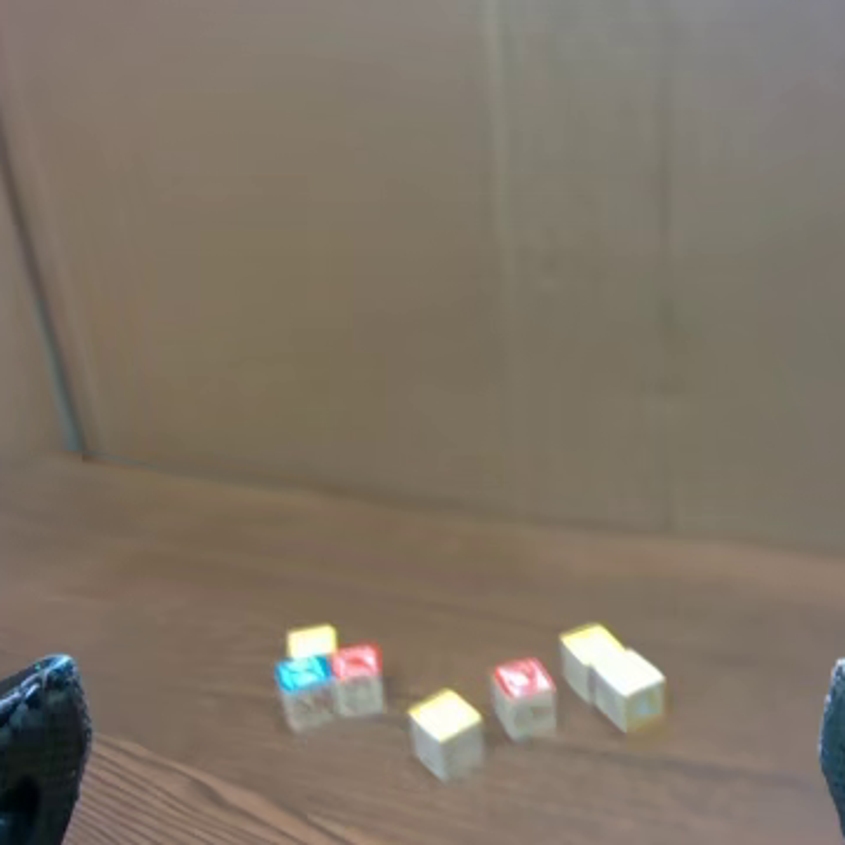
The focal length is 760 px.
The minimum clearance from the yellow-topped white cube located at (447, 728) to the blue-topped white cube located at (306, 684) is 63 mm.
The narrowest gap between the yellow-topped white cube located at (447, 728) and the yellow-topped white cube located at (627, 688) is 74 mm.
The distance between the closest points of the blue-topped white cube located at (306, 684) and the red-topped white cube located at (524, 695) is 100 mm.
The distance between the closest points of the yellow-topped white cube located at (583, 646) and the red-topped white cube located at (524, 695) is 23 mm.
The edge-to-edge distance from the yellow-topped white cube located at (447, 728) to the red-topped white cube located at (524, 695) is 20 mm.
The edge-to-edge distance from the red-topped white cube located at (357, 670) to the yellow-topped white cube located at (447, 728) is 46 mm.
